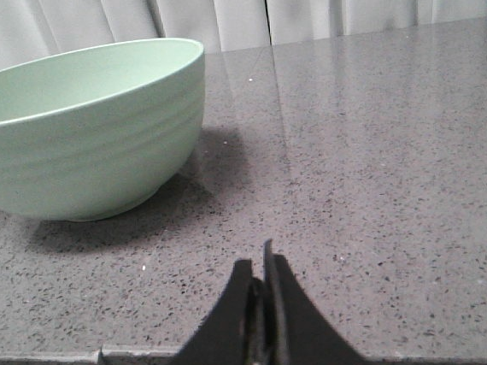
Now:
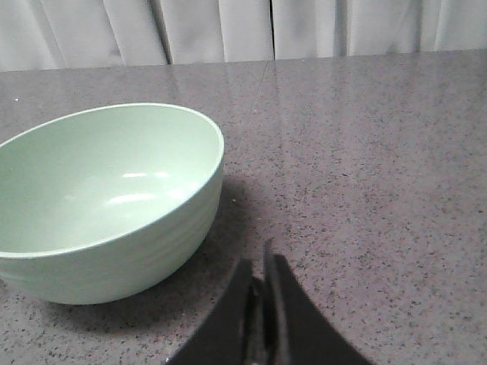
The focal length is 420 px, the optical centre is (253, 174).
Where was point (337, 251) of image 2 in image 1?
[335, 169]
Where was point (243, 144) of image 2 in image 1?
[236, 103]
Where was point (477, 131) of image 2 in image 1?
[481, 70]
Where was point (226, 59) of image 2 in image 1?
[222, 48]
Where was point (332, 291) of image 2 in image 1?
[329, 199]
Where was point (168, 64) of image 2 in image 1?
hidden
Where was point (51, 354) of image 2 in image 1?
[18, 274]
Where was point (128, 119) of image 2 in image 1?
[111, 59]
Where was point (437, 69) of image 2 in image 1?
[436, 34]
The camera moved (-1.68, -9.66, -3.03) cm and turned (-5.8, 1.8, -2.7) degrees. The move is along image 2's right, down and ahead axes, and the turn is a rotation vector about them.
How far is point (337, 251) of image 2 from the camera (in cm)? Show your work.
In image 1: (335, 169)
Lens distortion: small
Without the rotation = (335, 169) rotated by (5.8, -1.8, 2.7) degrees = (323, 130)
Shift in y = 130 - 251 = -121 px
Pixels from centre = 130 - 174 = -44 px
Depth = (focal length · move down - pixels from centre · move ahead) / shift = (420 · (-9.66) - (-44) · (-3.03)) / (-121) = (-4057.2 - 133.32) / (-121) = -4190.52 / (-121) = 34.6 cm
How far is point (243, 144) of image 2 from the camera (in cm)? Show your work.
In image 1: (236, 103)
Lens distortion: small
Without the rotation = (236, 103) rotated by (5.8, -1.8, 2.7) degrees = (227, 57)
Shift in y = 57 - 144 = -87 px
Pixels from centre = 57 - 174 = -117 px
Depth = (focal length · move down - pixels from centre · move ahead) / shift = (420 · (-9.66) - (-117) · (-3.03)) / (-87) = (-4057.2 - 354.51) / (-87) = -4411.71 / (-87) = 50.7 cm
